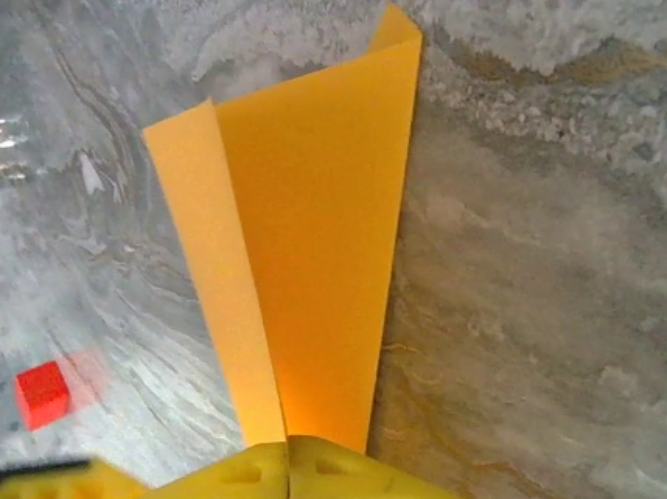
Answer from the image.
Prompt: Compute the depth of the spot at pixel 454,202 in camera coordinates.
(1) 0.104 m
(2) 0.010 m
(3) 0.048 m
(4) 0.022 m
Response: (1) 0.104 m

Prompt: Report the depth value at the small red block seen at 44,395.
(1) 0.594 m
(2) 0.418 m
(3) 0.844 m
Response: (2) 0.418 m

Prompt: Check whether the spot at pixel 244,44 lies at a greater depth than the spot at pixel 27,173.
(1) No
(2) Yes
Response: (1) No

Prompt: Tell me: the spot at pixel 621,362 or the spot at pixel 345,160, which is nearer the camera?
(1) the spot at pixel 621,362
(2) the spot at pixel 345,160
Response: (1) the spot at pixel 621,362

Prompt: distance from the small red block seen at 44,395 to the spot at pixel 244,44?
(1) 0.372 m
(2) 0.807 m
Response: (1) 0.372 m

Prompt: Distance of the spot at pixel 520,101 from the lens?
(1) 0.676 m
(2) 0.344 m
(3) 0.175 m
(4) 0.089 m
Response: (4) 0.089 m

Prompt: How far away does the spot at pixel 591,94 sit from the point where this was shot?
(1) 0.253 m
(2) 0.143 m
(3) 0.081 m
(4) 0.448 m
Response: (3) 0.081 m

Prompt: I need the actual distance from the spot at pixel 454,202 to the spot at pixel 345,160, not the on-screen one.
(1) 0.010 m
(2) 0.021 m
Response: (2) 0.021 m

